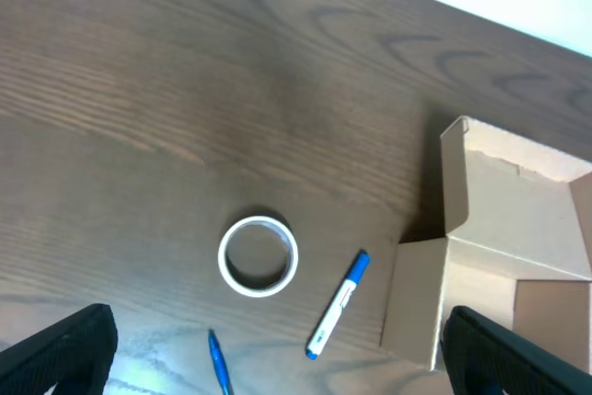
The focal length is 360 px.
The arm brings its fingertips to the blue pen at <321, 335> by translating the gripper 5 centimetres to the right, 25 centimetres down and 23 centimetres forward.
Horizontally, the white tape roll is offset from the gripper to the left.
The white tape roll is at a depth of 42 centimetres.
